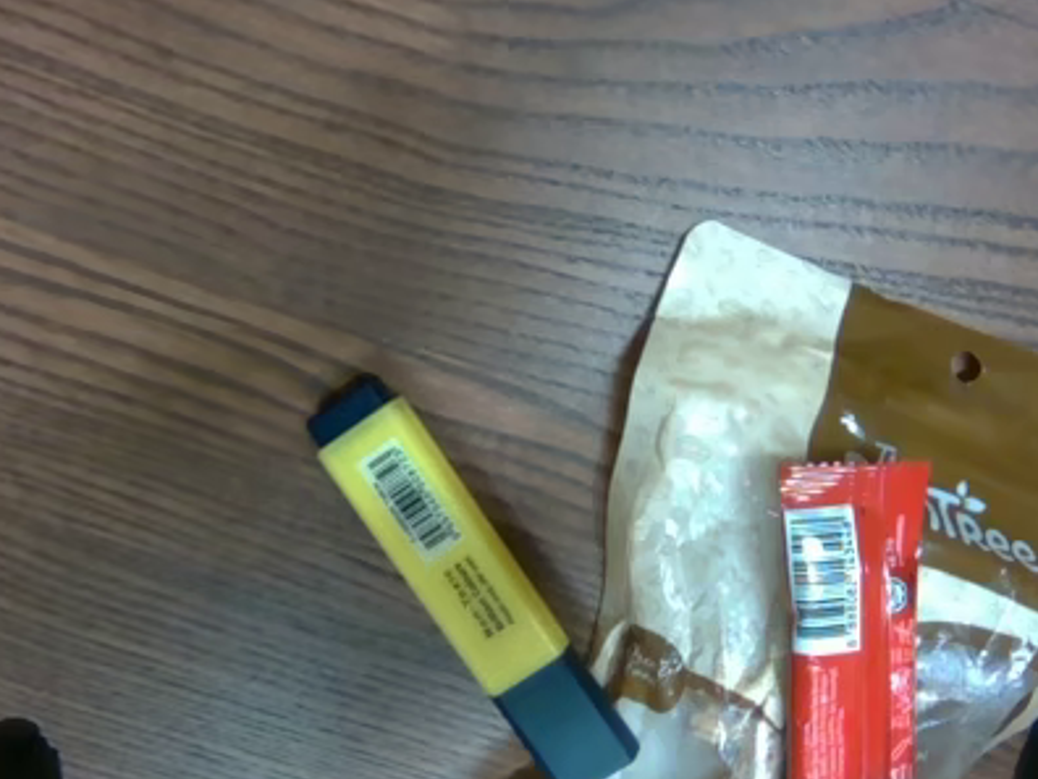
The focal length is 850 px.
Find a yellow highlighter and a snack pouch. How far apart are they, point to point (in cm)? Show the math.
Yellow highlighter: at (384, 457), depth ≈ 20.4 cm
Snack pouch: at (798, 371), depth ≈ 20.2 cm
Gap in the image plane ≈ 10.1 cm
Depth gap = 20.4 − 20.2 = 0.2 cm
Straight-line distance = √(gap in the image plane² + depth gap²) = √(10.1² + 0.2²) = 10.1 cm
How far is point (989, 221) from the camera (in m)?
0.211
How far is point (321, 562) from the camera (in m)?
0.225
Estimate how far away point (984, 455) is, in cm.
20.5
